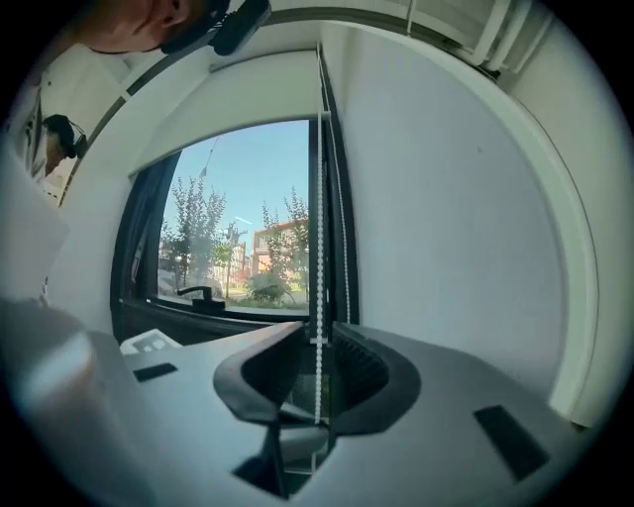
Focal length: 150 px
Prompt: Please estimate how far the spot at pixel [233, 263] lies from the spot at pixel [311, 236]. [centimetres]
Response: About 25.5 cm.

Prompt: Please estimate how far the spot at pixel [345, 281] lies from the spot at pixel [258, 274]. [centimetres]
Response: About 25.4 cm.

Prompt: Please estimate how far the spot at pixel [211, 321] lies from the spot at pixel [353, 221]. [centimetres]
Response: About 35.1 cm.

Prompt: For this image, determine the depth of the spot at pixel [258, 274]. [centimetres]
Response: About 38.5 cm.

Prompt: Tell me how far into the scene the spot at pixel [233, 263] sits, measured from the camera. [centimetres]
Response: About 39.0 cm.

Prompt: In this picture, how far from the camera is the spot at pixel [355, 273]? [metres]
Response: About 0.232 m.

